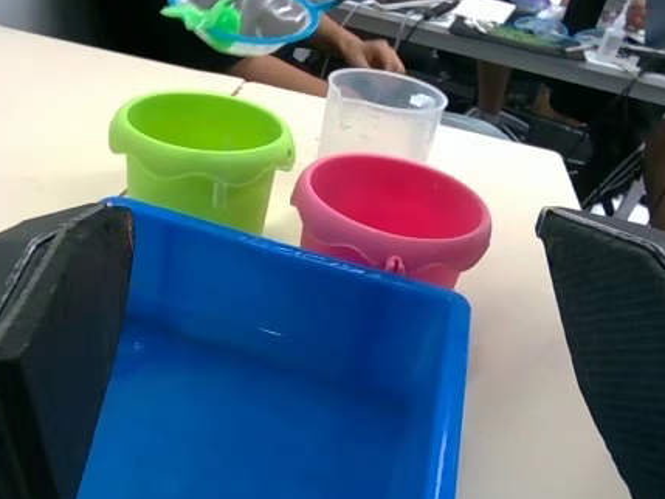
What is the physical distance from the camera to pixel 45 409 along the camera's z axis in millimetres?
62

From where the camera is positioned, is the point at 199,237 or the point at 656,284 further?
the point at 199,237

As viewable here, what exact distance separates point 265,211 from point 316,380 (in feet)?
0.43

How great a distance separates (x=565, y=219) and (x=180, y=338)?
266 mm

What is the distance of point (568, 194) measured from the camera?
612 millimetres

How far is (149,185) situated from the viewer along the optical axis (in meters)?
0.35

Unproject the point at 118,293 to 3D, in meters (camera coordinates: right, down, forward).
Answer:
(-0.032, 0.007, 0.090)

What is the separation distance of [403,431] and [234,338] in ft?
0.32

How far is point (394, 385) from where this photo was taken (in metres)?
0.31

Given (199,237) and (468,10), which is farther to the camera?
(468,10)

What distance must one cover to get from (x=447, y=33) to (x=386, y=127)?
811 mm

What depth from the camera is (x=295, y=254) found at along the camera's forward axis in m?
0.29

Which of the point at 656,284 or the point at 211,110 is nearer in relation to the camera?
the point at 656,284

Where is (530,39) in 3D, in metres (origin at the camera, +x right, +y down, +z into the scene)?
(0.371, -0.394, 1.158)

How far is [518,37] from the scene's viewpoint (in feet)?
3.79

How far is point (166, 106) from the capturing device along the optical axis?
0.40 m

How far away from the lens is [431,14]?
120.1 cm
